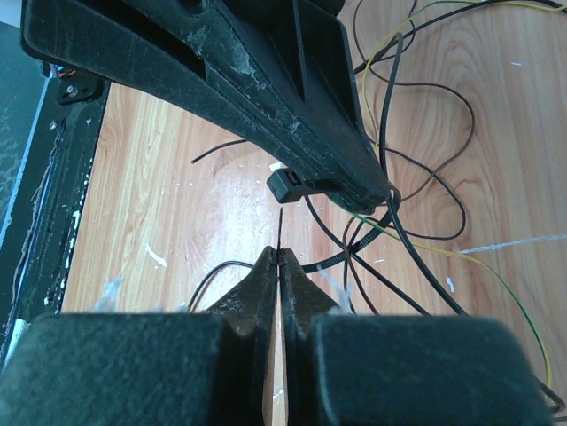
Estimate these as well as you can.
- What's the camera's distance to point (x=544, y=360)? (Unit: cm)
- About 19.3cm.
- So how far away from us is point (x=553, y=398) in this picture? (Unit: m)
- Its depth is about 0.185m.
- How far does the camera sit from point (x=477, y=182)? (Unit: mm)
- 232mm, roughly.
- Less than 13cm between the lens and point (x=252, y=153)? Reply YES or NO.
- NO
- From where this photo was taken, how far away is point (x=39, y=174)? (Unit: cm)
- Maybe 42.0cm.
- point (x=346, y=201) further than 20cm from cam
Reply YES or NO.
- NO
